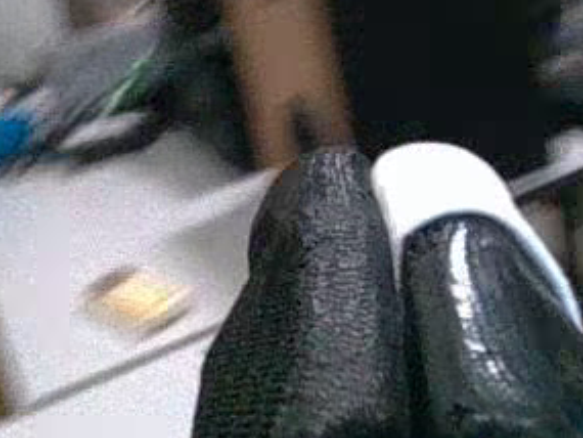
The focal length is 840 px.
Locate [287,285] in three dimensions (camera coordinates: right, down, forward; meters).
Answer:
(0.000, 0.005, 0.071)

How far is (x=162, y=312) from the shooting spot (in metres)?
0.83

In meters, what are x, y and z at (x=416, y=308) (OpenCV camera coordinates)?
(0.011, 0.007, 0.071)

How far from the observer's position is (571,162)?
0.95 m

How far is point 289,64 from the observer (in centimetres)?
93.1

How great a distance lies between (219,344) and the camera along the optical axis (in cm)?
7.3

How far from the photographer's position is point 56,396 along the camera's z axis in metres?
0.76

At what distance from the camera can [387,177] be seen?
0.298 ft

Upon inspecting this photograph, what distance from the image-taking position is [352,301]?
6.8cm

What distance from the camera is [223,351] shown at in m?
0.07

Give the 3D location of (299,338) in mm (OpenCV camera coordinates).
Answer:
(1, 9, 65)

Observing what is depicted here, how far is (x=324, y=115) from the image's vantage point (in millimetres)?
888
